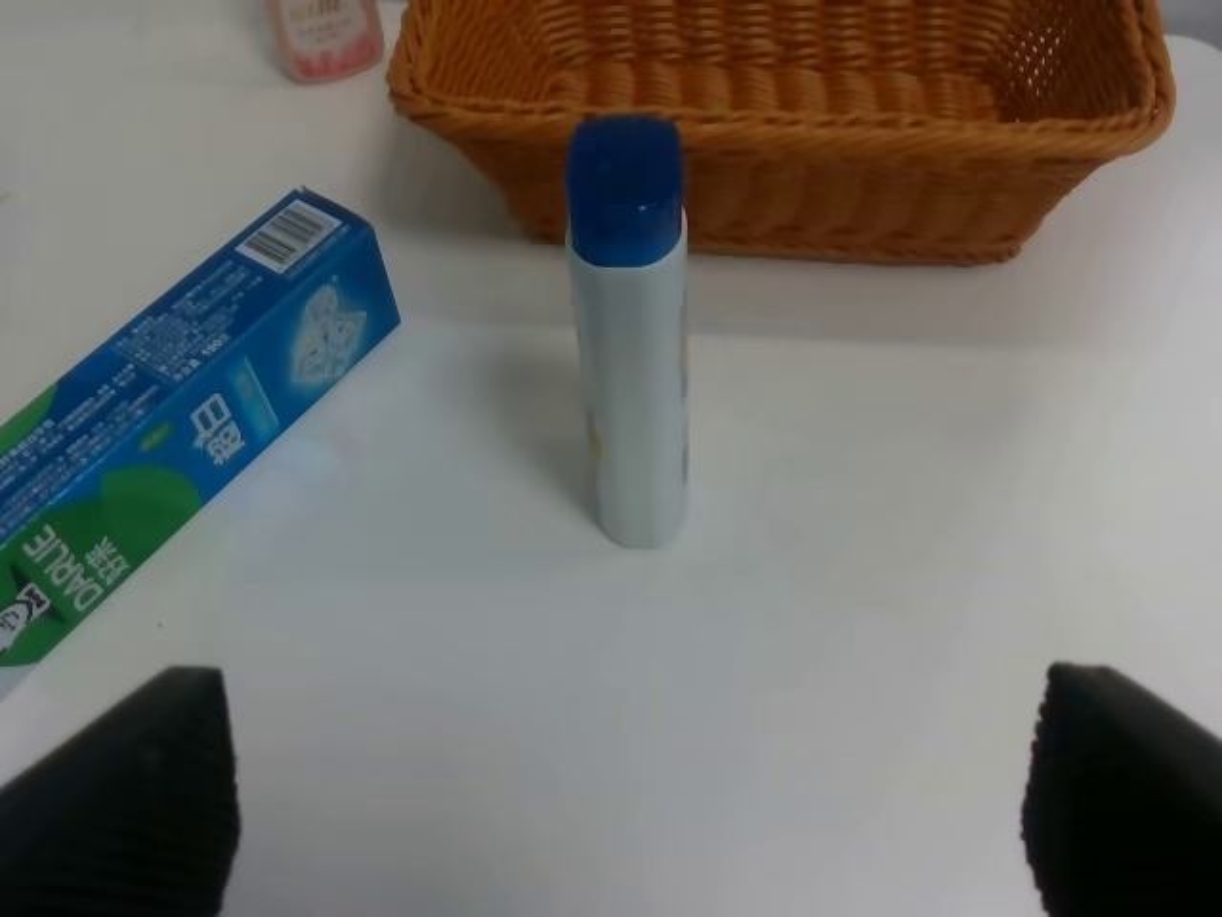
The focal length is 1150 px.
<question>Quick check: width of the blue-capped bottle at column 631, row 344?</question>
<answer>3 cm</answer>
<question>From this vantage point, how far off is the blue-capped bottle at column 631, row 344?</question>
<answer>33 cm</answer>
